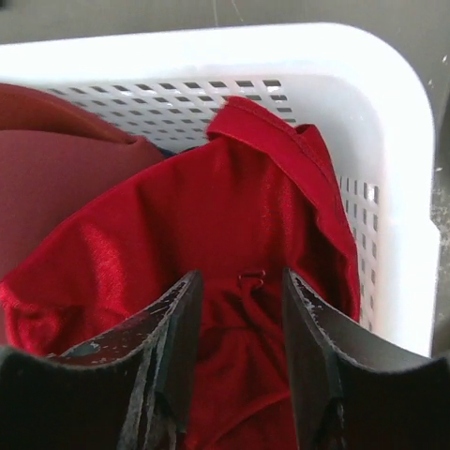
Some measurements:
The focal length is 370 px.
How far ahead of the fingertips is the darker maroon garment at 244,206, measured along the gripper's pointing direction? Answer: 0.7in
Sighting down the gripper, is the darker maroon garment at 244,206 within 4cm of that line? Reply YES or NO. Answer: YES
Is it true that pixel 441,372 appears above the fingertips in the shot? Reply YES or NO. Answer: NO
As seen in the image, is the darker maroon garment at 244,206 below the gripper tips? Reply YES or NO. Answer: NO
